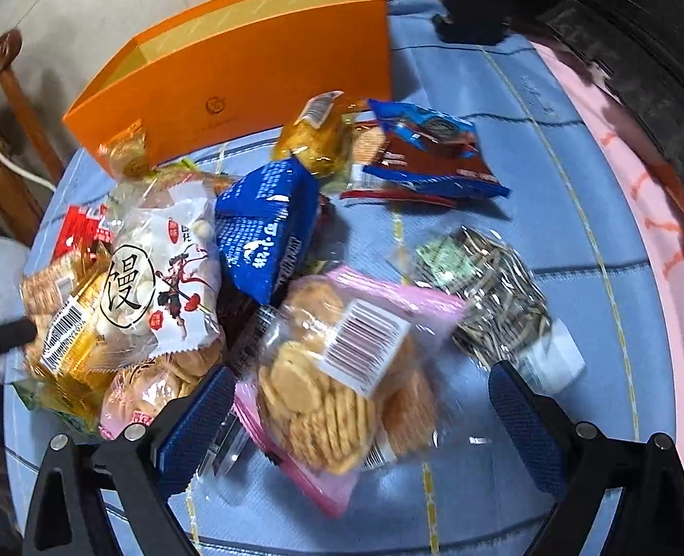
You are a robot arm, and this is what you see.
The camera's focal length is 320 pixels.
Prompt: Is the black character at (x=125, y=283) less than 3in from the camera?
Response: no

Prompt: How far is the blue packet at (x=270, y=224) from where the picture was taken?
Response: 6.1in

Prompt: What depth does the camera see the open orange box at (x=239, y=75) at?
Response: 8.7in

